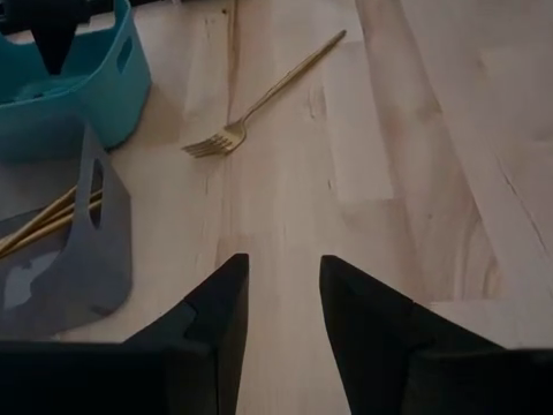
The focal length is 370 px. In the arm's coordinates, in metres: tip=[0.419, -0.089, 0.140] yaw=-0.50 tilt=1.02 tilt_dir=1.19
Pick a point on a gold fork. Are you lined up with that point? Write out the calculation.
Gold fork: at (282, 83)
Going straight down, the gripper lands at: (318, 382)
Gap right in the image ~ -0.005 m
Gap up in the image ~ 0.262 m
Image right, in the arm's axes = (cos(yaw), sin(yaw)) = (cos(-0.50), sin(-0.50)) = (0.878, -0.479)
Image up, in the arm's axes = (-sin(yaw), cos(yaw)) = (0.479, 0.878)
Move = gap right * image right + gap up * image up = -0.005 * (0.878, -0.479) + 0.262 * (0.479, 0.878) = (0.121, 0.232) m
Target = tip + move = (0.419, -0.089) + (0.121, 0.232) = (0.540, 0.143) m
Length of the move = sqrt(0.121**2 + 0.232**2) = 0.262 m
Lined up (within 0.02 m)? 0.262 >= 0.02, so no
